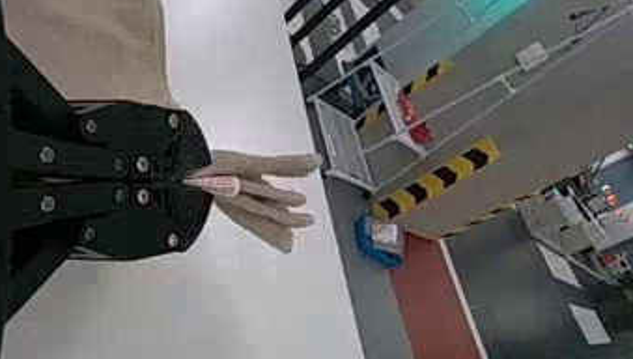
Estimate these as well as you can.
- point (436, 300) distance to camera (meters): 2.53
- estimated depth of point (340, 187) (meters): 2.29
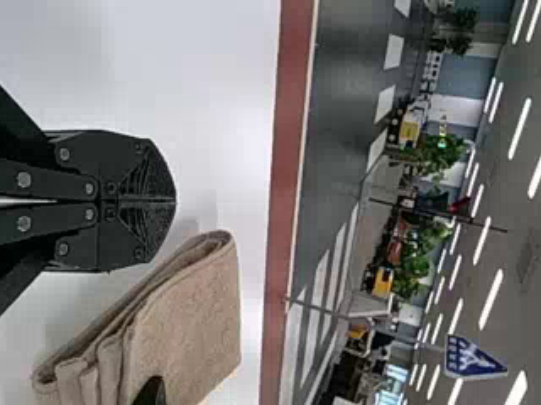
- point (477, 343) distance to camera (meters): 6.58
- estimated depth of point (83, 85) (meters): 0.25
